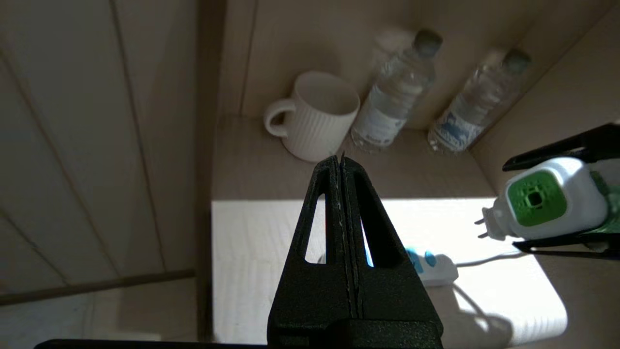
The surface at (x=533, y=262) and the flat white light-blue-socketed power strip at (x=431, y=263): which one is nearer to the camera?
flat white light-blue-socketed power strip at (x=431, y=263)
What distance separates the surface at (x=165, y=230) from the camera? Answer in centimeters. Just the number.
73.6
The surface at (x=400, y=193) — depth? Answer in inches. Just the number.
18.7
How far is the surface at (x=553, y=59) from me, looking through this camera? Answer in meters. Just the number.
0.460
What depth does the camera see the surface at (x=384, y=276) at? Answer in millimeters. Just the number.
78
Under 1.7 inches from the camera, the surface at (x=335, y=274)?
no
